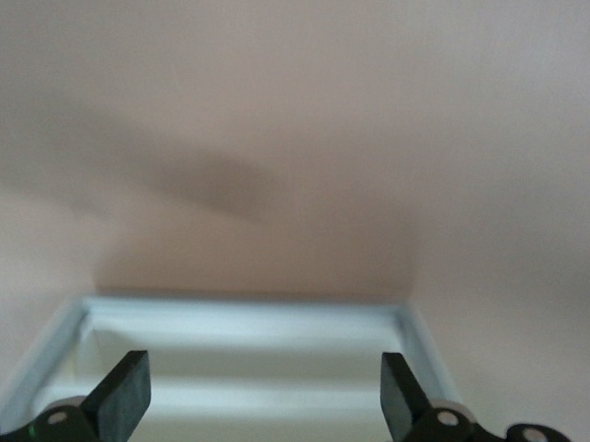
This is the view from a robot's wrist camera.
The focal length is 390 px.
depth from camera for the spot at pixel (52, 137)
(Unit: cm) 26.1 cm
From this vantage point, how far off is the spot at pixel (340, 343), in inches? 13.1 in
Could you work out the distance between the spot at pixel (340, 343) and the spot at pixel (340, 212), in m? 0.117 m
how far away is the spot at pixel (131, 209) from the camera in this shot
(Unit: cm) 28.9 cm
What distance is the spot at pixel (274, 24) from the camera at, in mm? 231 mm
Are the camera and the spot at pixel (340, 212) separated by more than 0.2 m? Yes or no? yes
